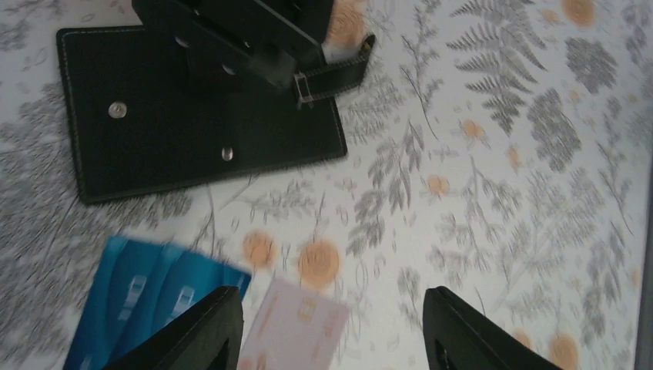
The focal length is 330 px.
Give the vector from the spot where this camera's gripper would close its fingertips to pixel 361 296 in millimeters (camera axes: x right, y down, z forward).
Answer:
(20, 39, 123)

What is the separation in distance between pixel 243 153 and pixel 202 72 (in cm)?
5.5

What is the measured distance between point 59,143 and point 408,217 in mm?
220

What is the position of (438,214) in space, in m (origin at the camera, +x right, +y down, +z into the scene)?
(0.081, 0.022, 0.243)

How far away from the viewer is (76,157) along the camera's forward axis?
182 millimetres

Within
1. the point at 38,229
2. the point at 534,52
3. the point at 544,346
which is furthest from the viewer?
the point at 534,52

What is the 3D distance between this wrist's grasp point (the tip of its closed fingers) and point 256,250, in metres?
0.120

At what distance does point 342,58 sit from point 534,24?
7.69 inches

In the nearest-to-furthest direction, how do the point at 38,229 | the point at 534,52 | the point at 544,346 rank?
1. the point at 38,229
2. the point at 544,346
3. the point at 534,52

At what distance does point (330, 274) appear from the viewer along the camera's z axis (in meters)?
0.215

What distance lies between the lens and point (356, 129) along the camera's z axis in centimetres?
23.7

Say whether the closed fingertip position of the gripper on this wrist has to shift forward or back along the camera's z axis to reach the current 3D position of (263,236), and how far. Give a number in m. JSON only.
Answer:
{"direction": "forward", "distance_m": 0.113}

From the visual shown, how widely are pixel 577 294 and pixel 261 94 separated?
287mm

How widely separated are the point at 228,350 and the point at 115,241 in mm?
144

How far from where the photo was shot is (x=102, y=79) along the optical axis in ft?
0.629

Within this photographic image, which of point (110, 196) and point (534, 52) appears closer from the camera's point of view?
point (110, 196)

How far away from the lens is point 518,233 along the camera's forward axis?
25.9 cm

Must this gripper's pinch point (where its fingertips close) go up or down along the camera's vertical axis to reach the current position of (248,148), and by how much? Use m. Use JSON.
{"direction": "up", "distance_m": 0.057}

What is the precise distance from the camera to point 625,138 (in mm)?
308

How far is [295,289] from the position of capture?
0.680ft

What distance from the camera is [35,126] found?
186 millimetres

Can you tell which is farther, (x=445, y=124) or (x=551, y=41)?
(x=551, y=41)

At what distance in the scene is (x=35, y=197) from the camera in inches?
7.10

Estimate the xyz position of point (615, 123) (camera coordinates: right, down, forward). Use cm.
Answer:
(26.9, -5.6, 30.8)

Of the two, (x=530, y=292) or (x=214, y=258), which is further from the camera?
(x=530, y=292)

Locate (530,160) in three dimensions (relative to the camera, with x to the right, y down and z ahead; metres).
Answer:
(0.168, -0.019, 0.274)

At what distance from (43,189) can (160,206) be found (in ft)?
0.199
